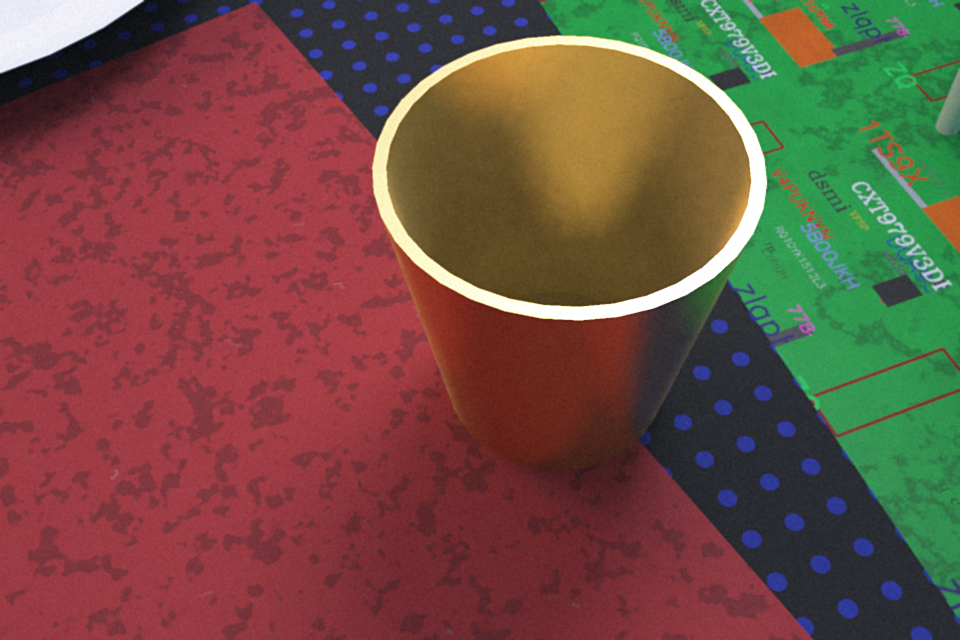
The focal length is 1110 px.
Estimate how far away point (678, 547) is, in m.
0.284
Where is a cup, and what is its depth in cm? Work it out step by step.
Location: (565, 224)
Edges: (451, 400), (638, 47)
Span in pixels = sqrt((638 - 451)^2 + (400 - 47)^2) = 399 px
Real span: about 10.1 cm
Depth = focal length * real span / span in pixels = 1110 * 10.1 / 399 = 28.1 cm
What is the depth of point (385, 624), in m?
0.274
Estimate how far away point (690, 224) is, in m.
0.281
